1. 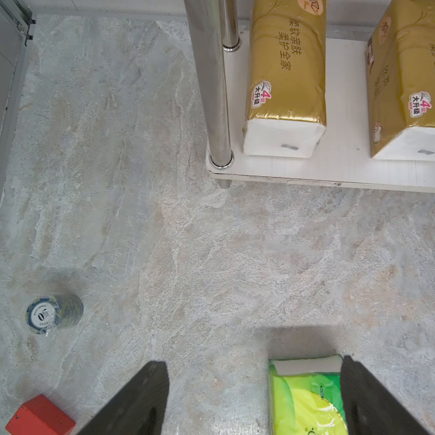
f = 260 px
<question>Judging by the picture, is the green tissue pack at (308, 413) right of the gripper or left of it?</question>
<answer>Right.</answer>
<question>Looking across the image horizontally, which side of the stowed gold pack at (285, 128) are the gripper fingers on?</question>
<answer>Left.</answer>
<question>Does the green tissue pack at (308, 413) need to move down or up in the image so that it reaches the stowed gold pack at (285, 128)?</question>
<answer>Up.</answer>
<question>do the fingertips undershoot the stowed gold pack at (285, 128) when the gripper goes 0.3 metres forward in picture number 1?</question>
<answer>No.</answer>
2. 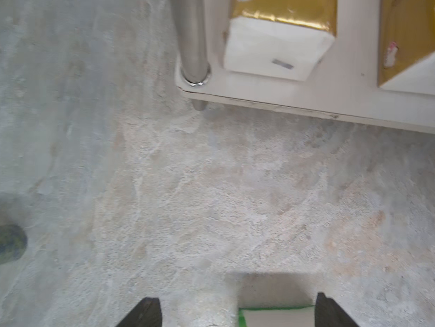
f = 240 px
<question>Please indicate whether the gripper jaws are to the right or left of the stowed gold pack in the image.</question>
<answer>Left.</answer>
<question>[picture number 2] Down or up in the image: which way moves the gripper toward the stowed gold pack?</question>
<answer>Up.</answer>
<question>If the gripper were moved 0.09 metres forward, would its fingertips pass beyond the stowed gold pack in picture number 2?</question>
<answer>No.</answer>
